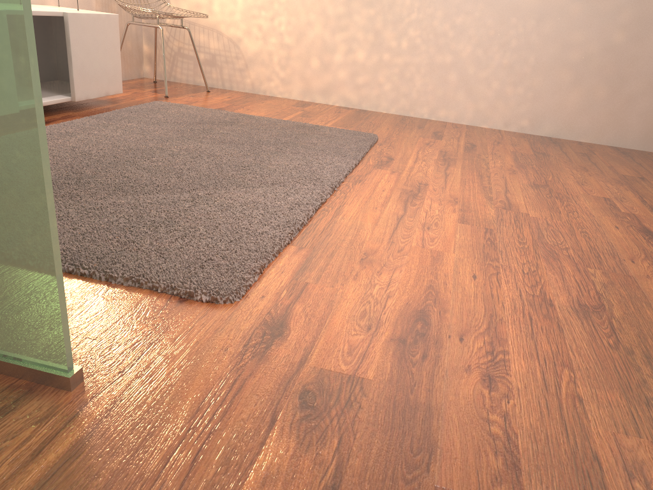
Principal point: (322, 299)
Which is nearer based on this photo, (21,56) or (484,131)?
(21,56)

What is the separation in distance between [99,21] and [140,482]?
9.01 ft

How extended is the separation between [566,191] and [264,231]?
149 centimetres

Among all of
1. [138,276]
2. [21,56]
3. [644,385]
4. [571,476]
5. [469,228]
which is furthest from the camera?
[469,228]

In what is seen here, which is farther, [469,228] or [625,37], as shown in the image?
[625,37]

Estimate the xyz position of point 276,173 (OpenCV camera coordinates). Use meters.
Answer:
(-0.17, -0.47, 2.08)

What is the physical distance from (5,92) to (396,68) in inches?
132

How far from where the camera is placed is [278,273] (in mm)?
1360

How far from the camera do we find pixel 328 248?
1537mm

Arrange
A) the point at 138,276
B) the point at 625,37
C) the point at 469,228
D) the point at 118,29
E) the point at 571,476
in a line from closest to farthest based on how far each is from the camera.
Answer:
the point at 571,476, the point at 138,276, the point at 469,228, the point at 118,29, the point at 625,37

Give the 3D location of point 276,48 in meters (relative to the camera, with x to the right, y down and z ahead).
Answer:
(-0.31, -1.69, 3.80)

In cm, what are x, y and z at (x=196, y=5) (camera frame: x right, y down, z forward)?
(-85, -199, 381)

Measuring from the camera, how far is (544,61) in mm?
3462

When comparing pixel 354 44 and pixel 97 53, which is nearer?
pixel 97 53

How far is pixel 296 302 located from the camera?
1.24 m

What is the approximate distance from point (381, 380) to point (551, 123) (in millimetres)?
3194

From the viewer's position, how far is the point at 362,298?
1289mm

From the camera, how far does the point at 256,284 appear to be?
4.25ft

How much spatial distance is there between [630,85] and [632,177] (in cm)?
99

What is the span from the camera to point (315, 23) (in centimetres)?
368

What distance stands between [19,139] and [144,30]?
3748 mm

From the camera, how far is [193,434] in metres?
0.83

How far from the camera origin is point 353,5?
3.58 metres
